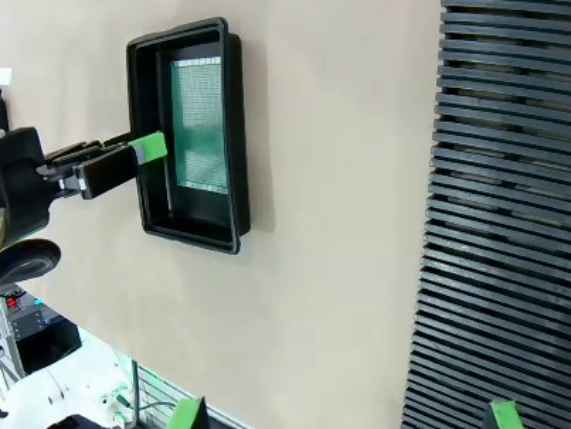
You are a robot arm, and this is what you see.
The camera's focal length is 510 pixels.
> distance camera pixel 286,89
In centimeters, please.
38.0
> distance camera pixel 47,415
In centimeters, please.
86.5
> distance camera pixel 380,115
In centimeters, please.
33.3
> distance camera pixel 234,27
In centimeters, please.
40.1
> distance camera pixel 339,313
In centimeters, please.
39.6
